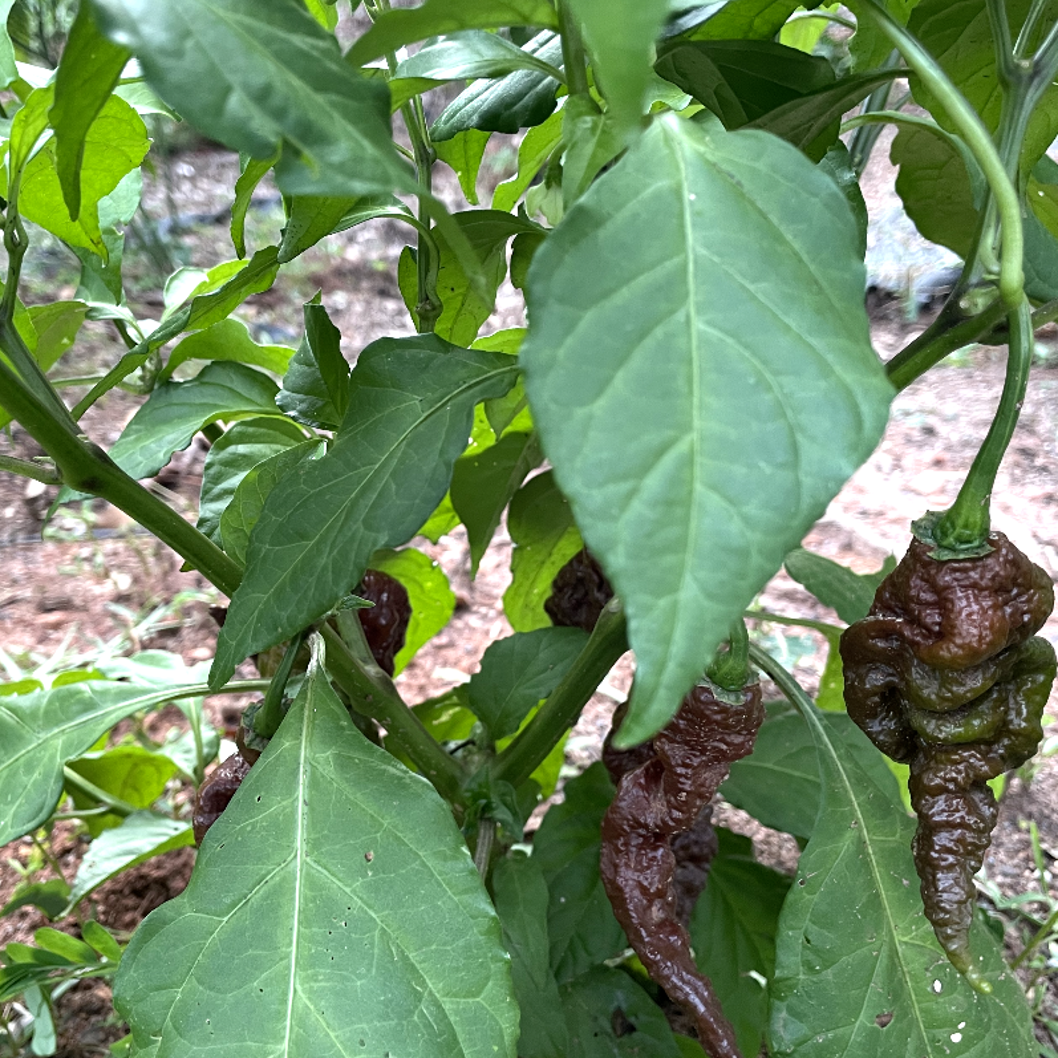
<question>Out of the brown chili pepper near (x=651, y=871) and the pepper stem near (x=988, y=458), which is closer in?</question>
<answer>pepper stem</answer>
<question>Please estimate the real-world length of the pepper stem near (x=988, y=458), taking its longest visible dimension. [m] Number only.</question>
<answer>0.041</answer>
